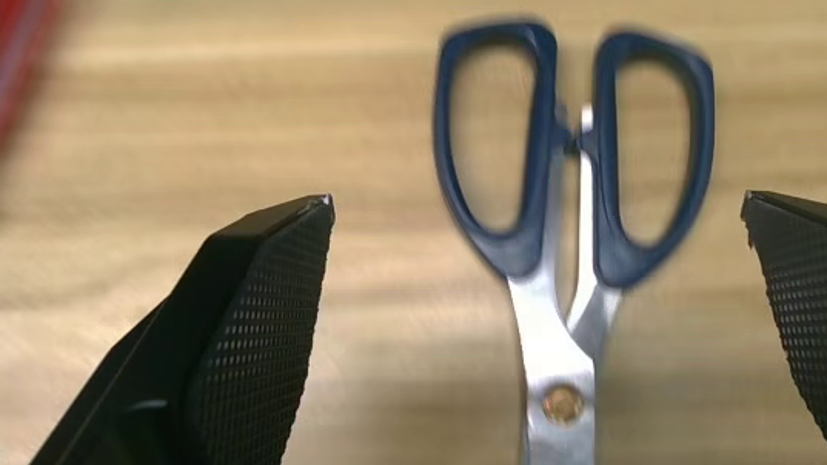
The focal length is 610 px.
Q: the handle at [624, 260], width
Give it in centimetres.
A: 3.6cm
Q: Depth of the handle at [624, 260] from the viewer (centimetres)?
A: 16.6cm
